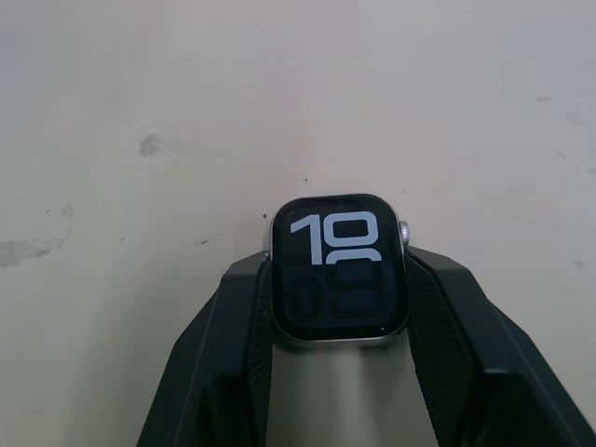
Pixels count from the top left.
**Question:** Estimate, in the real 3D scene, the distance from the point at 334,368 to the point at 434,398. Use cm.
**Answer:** About 2.8cm.

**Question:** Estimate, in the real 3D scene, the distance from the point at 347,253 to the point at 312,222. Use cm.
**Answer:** About 1.3cm.

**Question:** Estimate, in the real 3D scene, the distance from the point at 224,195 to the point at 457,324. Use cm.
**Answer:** About 8.2cm.

